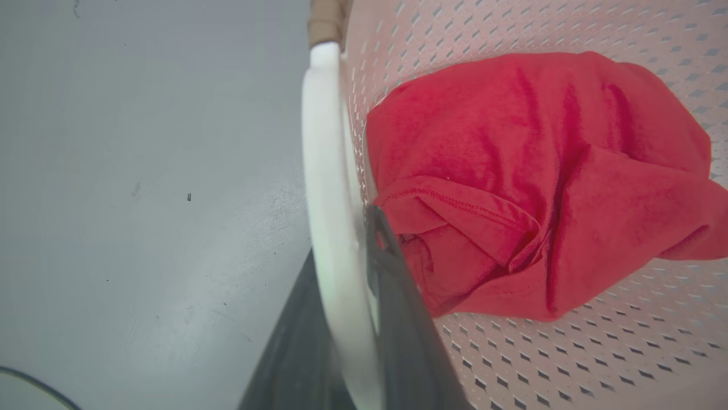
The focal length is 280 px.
### The red cloth near (511, 170) and pixel (85, 23): which is further from the camera? Answer in a sentence.
From the camera's viewpoint, the farther of the red cloth near (511, 170) and pixel (85, 23) is pixel (85, 23).

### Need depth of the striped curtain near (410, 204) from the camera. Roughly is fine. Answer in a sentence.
I can't spot any striped curtain.

